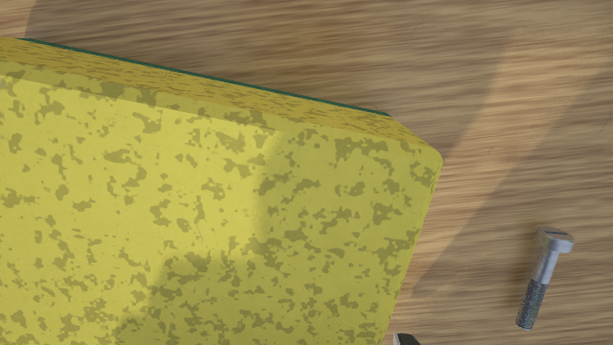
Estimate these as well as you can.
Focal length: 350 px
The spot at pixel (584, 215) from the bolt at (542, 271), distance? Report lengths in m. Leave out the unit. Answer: 0.022
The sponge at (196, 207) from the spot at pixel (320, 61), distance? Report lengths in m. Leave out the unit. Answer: 0.052
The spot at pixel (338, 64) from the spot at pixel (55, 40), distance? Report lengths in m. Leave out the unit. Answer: 0.074
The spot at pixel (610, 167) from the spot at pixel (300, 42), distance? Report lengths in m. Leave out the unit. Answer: 0.096
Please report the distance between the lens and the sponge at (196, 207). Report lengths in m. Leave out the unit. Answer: 0.062
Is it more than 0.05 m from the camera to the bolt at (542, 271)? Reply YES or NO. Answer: YES.
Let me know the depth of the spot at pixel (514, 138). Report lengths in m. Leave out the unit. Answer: 0.100
